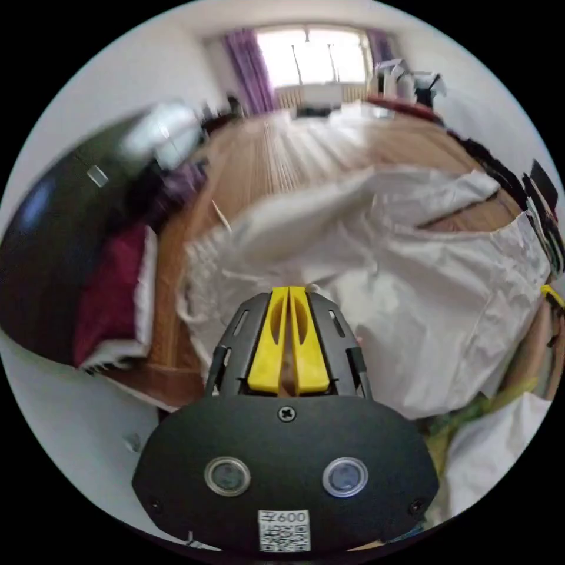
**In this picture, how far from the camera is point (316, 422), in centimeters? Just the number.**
4.2

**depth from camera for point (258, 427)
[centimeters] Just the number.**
4.1

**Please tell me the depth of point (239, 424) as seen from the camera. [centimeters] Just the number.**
4.1

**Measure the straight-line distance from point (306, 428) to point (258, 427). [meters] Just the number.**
0.015

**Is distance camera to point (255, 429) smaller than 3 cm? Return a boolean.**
False

